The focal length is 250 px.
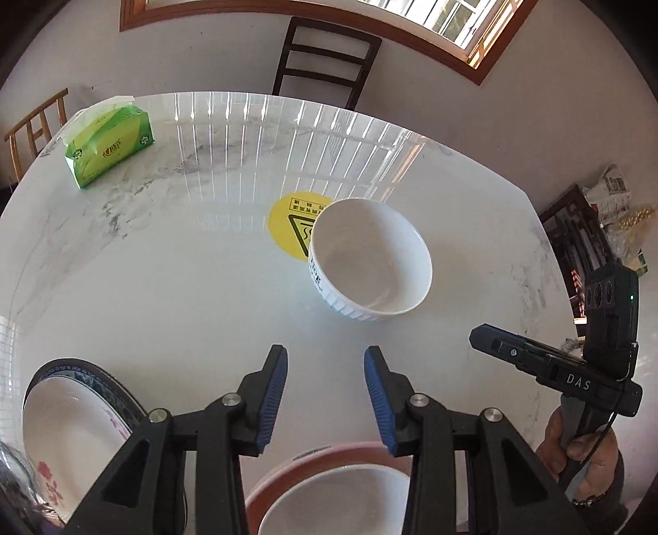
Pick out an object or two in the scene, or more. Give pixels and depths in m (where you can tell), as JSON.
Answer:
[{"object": "yellow warning sticker", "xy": [292, 226], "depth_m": 0.268}, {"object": "green tissue pack", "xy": [109, 144]}, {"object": "dark chair", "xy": [322, 51]}, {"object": "white ribbed bowl", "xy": [370, 259], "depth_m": 0.269}, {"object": "white marble table", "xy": [165, 268], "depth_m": 0.210}, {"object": "pink-rimmed bowl", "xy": [329, 490]}]

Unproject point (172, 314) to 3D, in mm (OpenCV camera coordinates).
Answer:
(-136, 27, 196)

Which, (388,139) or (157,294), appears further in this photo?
(388,139)

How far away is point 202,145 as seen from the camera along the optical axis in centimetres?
28.6

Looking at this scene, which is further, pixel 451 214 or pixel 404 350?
pixel 451 214

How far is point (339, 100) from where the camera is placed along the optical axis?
0.841 meters

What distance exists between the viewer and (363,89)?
0.793 metres

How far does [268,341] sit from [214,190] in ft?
0.606

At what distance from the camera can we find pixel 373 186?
33.5 cm

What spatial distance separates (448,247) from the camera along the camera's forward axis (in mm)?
328

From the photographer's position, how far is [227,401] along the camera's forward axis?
7.3cm

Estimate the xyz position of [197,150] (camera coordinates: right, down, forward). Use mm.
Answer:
(-176, -184, 281)

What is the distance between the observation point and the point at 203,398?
176mm

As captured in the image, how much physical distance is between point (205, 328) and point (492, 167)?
1654mm

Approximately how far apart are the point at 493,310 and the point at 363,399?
9.43 inches

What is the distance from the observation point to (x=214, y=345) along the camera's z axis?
0.197 metres

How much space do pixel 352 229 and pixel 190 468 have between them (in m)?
0.266

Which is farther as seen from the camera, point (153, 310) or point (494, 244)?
point (494, 244)
